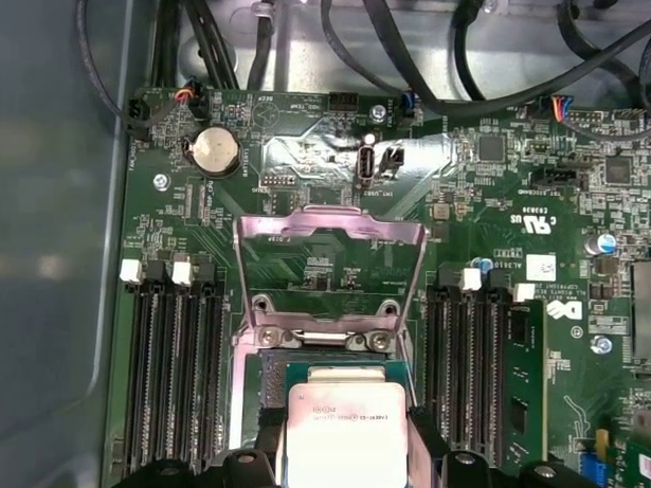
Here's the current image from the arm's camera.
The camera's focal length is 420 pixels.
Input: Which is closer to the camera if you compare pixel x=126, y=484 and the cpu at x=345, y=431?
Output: Pixel x=126, y=484
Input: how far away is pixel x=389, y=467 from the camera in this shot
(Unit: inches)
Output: 5.7 in
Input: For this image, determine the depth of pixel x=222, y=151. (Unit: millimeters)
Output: 181 mm
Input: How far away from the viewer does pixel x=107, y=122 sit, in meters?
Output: 0.172 m
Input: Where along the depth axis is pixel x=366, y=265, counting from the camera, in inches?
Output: 7.2 in
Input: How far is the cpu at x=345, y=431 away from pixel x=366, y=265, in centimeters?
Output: 6.8 cm
